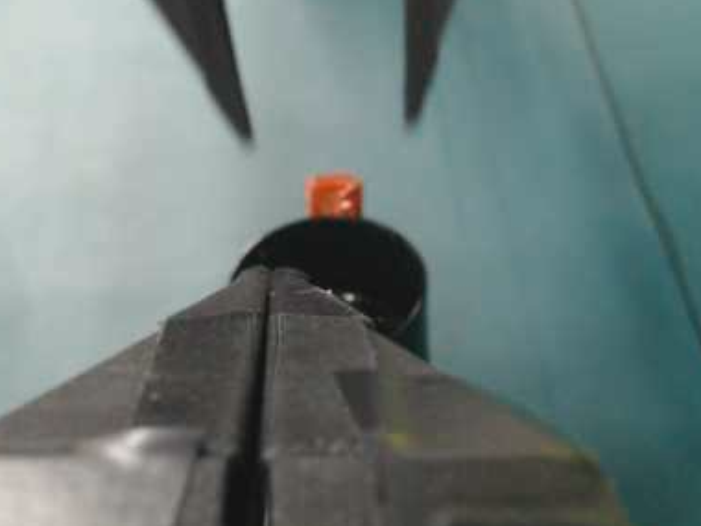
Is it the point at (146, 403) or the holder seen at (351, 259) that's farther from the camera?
The holder seen at (351, 259)
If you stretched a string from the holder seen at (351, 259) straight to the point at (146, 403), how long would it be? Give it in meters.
0.369 m
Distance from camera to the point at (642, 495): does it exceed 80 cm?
No
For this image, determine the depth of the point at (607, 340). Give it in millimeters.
471 mm
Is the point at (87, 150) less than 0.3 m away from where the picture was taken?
No
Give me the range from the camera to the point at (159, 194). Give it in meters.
0.561 m
